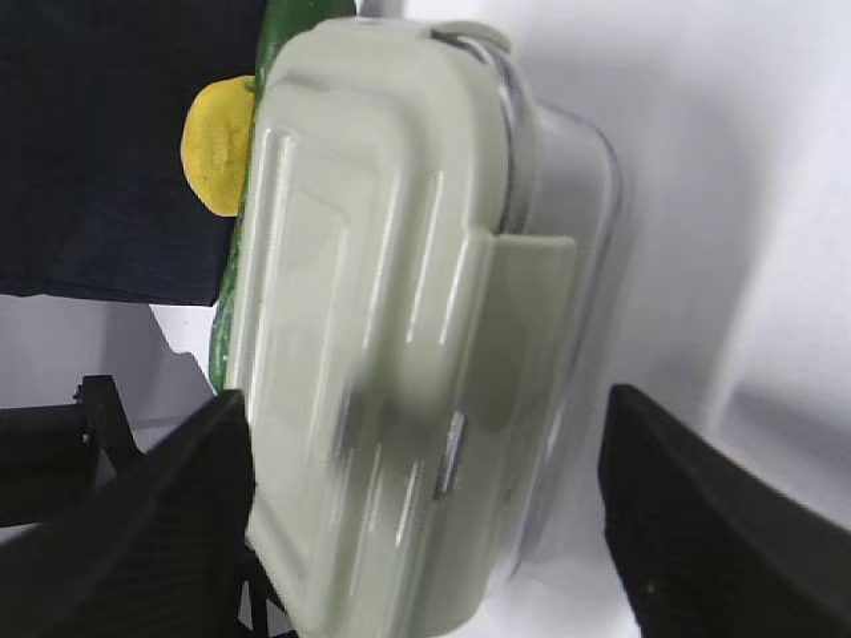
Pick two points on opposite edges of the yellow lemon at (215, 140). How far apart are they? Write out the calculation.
Real span ≈ 5.5 cm
Edge pixels: (207, 207), (222, 82)
Span in the image = sqrt((222 - 207)^2 + (207 - 82)^2) = 126 px
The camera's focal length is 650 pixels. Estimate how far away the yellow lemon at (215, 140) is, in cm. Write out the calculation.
Depth = focal length * real span / span in the image = 650 * 5.5 / 126 = 28.4 cm
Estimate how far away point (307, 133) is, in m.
0.147
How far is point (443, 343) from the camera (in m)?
0.115
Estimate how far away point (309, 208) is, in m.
0.149
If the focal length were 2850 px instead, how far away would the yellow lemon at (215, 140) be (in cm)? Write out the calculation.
Depth = focal length * real span / span in the image = 2850 * 5.5 / 126 = 124.4 cm
